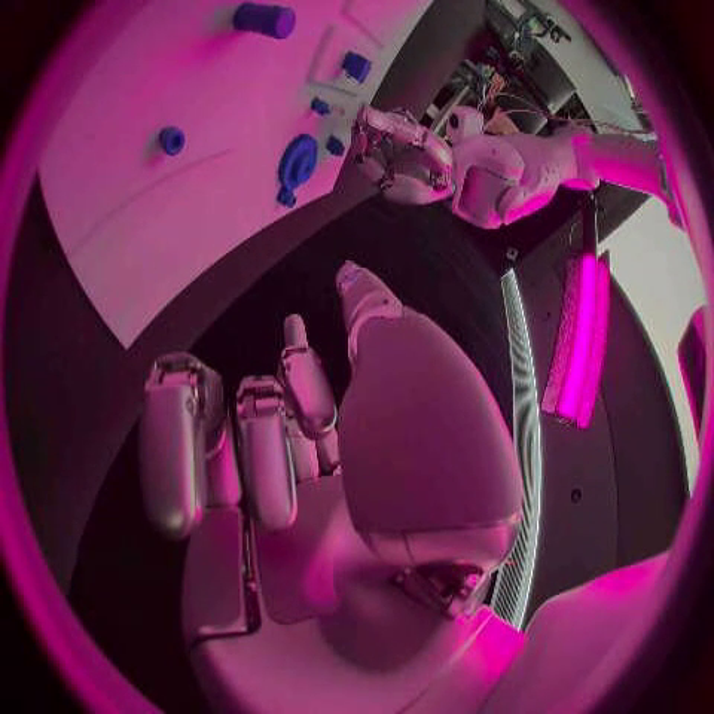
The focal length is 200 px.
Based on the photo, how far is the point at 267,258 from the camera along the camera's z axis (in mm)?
322

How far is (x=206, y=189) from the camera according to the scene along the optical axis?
0.120 meters

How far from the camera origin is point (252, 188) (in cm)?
17.2

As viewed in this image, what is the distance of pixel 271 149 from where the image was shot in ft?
0.509

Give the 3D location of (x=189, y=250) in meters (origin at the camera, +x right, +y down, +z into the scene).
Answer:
(-0.157, -0.082, 0.145)

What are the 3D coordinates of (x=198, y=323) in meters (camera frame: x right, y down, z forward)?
(-0.220, -0.038, 0.235)

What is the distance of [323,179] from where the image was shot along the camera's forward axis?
0.968 ft

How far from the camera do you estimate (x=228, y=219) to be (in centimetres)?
17.1

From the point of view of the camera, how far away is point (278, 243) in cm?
32.7

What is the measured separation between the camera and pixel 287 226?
1.035 ft

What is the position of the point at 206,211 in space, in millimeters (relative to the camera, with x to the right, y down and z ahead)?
(-134, -107, 136)

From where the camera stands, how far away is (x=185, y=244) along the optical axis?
13.6 cm
